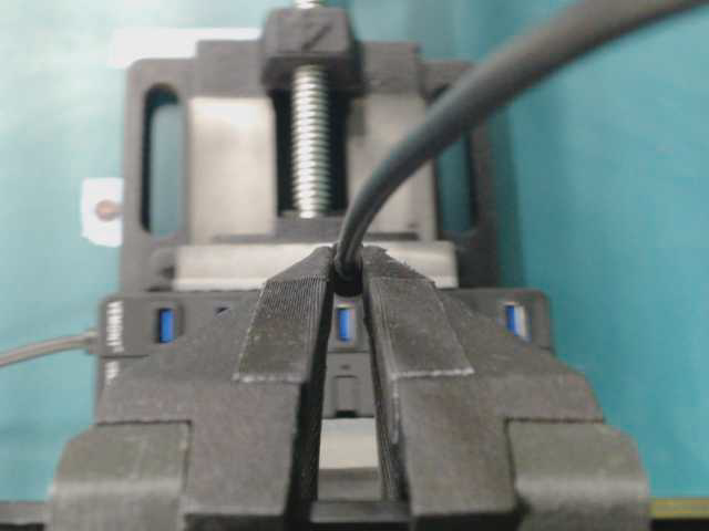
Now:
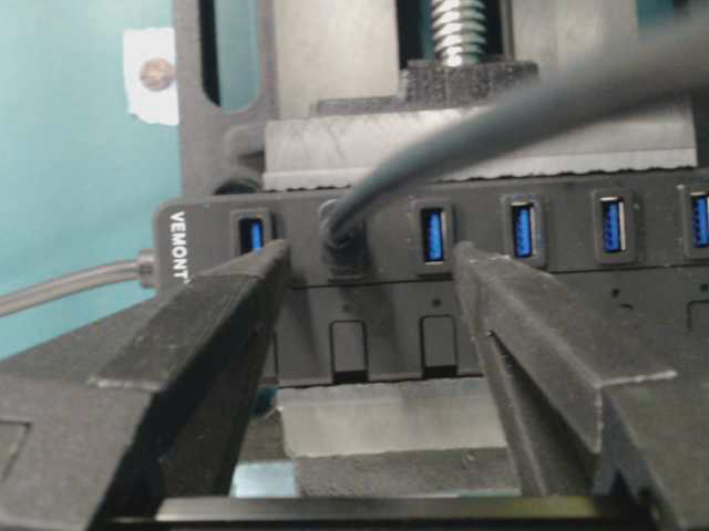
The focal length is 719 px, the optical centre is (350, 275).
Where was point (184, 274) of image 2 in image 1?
[116, 343]
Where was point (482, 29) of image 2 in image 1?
[329, 195]
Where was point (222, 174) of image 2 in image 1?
[147, 281]
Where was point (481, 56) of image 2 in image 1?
[328, 212]
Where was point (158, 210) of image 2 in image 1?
[103, 300]
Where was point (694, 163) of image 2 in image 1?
[455, 285]
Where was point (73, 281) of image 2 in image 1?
[36, 347]
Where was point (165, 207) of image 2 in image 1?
[107, 298]
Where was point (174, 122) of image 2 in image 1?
[116, 244]
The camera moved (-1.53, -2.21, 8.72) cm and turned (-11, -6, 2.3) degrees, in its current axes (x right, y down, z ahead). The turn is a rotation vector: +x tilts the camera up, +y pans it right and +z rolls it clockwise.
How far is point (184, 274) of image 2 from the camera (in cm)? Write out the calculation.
In image 1: (116, 343)
Lens distortion: small
Without the rotation = (116, 343) rotated by (11, 6, -2.3) degrees = (197, 212)
Parallax in y = 212 - 274 = -62 px
Pixels from centre = 212 - 275 = -63 px
Depth = (focal length * move down - pixels from centre * move ahead) / parallax = (719 * (-2.21) - (-63) * 8.72) / (-62) = (-1588.99 - (-549.36)) / (-62) = -1039.63 / (-62) = 16.8 cm
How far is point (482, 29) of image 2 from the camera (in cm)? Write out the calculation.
In image 1: (329, 195)
Lens distortion: small
Without the rotation = (329, 195) rotated by (11, 6, -2.3) degrees = (399, 49)
Parallax in x = 399 - 482 = -83 px
Pixels from centre = 399 - 350 = 49 px
Depth = (focal length * move right - pixels from centre * move ahead) / parallax = (719 * (-1.53) - 49 * 8.72) / (-83) = (-1100.07 - 427.28) / (-83) = -1527.35 / (-83) = 18.4 cm
